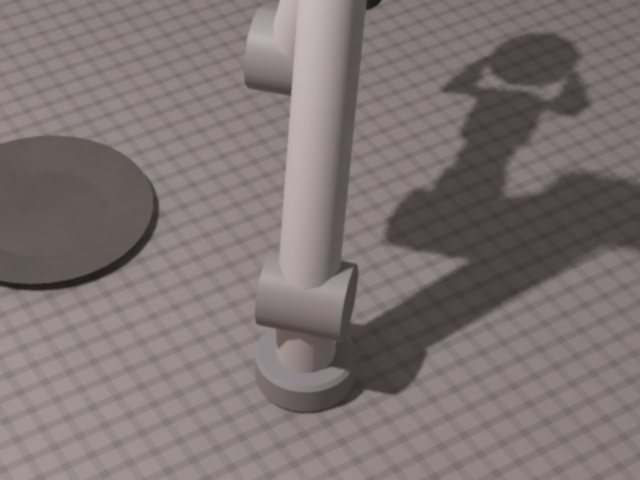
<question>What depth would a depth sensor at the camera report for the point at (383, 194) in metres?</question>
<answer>1.71</answer>
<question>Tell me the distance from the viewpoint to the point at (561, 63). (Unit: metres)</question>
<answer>1.89</answer>
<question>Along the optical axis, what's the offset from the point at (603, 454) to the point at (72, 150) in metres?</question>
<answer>0.27</answer>
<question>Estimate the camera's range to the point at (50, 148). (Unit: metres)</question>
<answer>1.73</answer>
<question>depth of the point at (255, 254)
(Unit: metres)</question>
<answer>1.64</answer>
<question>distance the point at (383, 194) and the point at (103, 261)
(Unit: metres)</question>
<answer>0.31</answer>
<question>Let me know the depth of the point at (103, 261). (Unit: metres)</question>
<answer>1.60</answer>
